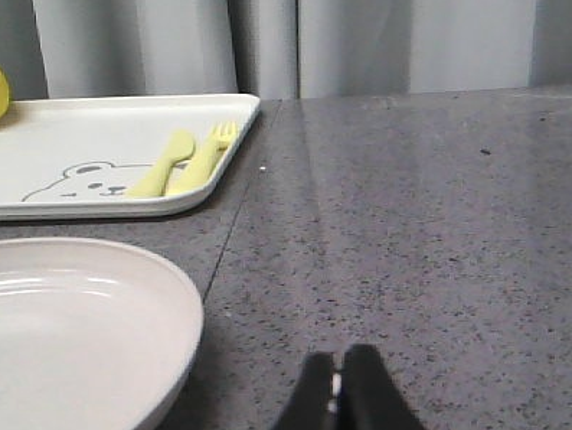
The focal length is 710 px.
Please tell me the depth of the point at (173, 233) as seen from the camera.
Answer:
42.2 centimeters.
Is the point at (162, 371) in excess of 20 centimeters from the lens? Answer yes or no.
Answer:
yes
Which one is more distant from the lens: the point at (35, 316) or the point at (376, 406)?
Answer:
The point at (35, 316) is deeper.
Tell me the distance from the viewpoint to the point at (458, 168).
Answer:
Estimated at 48.7 centimeters.
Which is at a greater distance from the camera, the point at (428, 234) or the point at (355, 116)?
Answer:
The point at (355, 116) is the farther one.
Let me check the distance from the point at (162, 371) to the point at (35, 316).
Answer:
approx 8.4 centimeters
